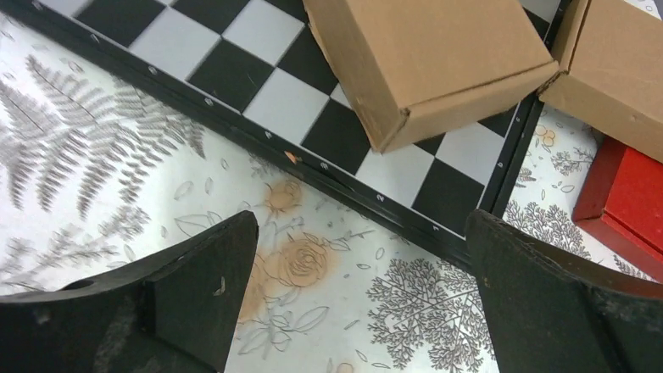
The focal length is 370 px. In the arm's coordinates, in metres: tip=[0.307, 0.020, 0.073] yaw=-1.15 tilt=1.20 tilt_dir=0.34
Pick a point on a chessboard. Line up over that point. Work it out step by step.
Chessboard: at (196, 30)
Where the gripper would land: (341, 241)
Error right in the image ≈ -0.088 m
Error up in the image ≈ 0.116 m
Image right, in the arm's axes = (cos(yaw), sin(yaw)) = (cos(-1.15), sin(-1.15)) = (0.408, -0.913)
Image up, in the arm's axes = (-sin(yaw), cos(yaw)) = (0.913, 0.408)
Move = error right × image right + error up × image up = -0.088 × (0.408, -0.913) + 0.116 × (0.913, 0.408) = (0.070, 0.128) m
Target = tip + move = (0.307, 0.020) + (0.070, 0.128) = (0.377, 0.148) m
Distance to move = √(0.070² + 0.128²) = 0.146 m
Lined up already (within 0.02 m)? 0.146 ≥ 0.02, so no
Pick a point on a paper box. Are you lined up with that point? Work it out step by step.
Paper box: at (645, 208)
Where the gripper would land: (341, 241)
Error right in the image ≈ 0.192 m
Error up in the image ≈ 0.020 m
Image right, in the arm's axes = (cos(yaw), sin(yaw)) = (cos(-1.15), sin(-1.15)) = (0.408, -0.913)
Image up, in the arm's axes = (-sin(yaw), cos(yaw)) = (0.913, 0.408)
Move = error right × image right + error up × image up = 0.192 × (0.408, -0.913) + 0.020 × (0.913, 0.408) = (0.097, -0.167) m
Target = tip + move = (0.307, 0.020) + (0.097, -0.167) = (0.404, -0.147) m
Distance to move = √(0.097² + (-0.167)²) = 0.193 m
Lined up (within 0.02 m)? 0.193 ≥ 0.02, so no
